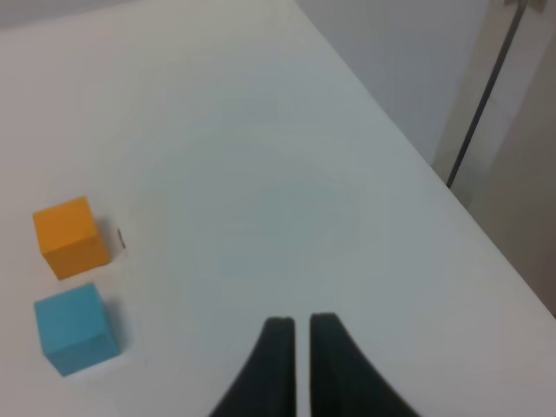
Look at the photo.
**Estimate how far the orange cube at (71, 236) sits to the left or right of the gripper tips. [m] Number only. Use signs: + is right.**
-0.15

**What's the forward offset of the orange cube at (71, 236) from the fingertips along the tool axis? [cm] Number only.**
25

